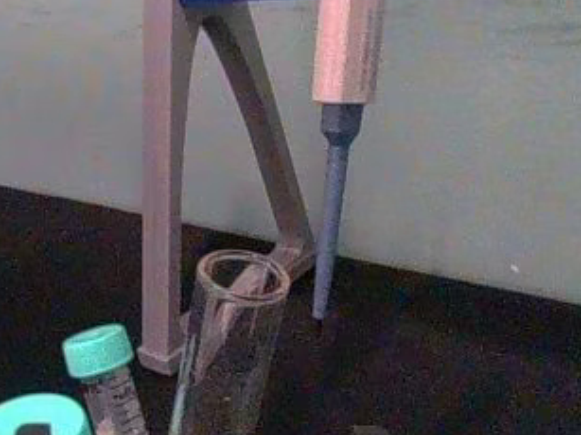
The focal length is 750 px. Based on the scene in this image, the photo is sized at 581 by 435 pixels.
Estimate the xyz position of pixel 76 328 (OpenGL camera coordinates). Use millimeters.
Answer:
(-144, -75, -490)

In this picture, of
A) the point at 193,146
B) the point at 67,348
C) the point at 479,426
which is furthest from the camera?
the point at 193,146

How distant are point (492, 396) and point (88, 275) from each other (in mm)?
311

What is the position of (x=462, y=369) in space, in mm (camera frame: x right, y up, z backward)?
(90, -81, -415)

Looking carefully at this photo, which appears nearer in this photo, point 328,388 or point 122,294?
point 328,388

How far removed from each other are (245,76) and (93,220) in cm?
27.4

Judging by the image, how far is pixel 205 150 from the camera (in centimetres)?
60.3

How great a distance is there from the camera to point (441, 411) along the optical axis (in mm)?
385

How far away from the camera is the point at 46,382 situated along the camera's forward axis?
43.2 cm

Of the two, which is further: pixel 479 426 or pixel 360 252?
pixel 360 252

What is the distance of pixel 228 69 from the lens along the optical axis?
459mm

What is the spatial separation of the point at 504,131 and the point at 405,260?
0.382 feet

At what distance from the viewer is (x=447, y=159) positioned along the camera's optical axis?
48.6 centimetres

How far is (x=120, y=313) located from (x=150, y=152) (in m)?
0.152

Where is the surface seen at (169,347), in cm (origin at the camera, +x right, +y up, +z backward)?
(-7.1, -7.6, -43.0)

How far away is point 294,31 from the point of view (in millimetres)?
512

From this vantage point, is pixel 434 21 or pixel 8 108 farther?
pixel 8 108

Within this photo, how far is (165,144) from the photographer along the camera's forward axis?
1.303 ft

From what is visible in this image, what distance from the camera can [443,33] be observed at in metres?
0.455

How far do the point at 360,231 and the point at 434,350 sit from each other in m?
0.130

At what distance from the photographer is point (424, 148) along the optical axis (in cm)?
49.1

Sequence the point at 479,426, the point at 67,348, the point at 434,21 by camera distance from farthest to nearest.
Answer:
the point at 434,21 → the point at 479,426 → the point at 67,348

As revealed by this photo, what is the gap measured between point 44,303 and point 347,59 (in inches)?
12.61
